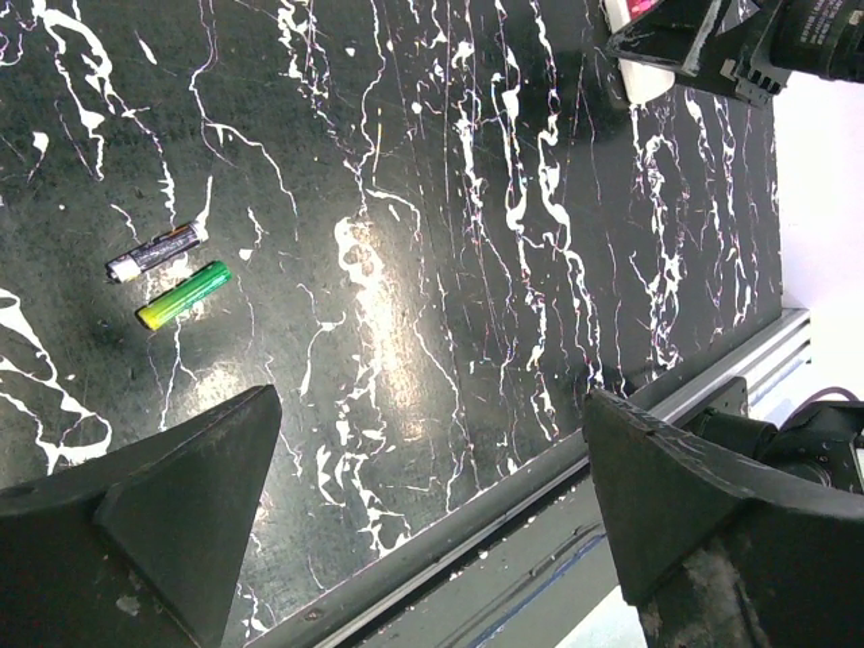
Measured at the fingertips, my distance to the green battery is 14.5 centimeters.
